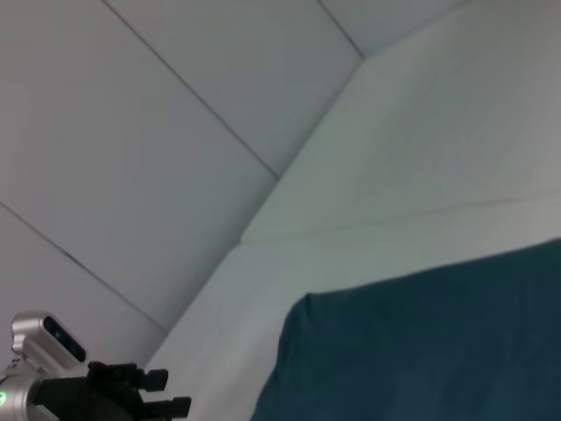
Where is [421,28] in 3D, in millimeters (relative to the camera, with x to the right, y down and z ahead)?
(303, -413, 1197)

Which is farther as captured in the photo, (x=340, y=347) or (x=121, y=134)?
(x=121, y=134)

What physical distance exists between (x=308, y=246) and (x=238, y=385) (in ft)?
0.78

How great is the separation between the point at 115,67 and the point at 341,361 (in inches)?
30.44

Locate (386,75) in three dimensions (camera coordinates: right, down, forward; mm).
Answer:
(215, -294, 1140)

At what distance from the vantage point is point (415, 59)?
108.4 centimetres

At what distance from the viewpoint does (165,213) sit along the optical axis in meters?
1.06

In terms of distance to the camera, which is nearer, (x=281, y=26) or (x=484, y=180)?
(x=484, y=180)

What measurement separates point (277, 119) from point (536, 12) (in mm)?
575

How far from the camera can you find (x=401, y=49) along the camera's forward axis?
3.889ft

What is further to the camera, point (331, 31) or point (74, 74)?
point (331, 31)

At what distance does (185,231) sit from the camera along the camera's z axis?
3.553 feet

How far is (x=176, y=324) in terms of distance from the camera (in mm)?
1054

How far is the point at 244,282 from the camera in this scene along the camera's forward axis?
903 mm

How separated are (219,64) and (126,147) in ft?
0.94

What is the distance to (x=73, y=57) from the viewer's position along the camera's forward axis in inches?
39.55

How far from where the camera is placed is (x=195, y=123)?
1120 mm
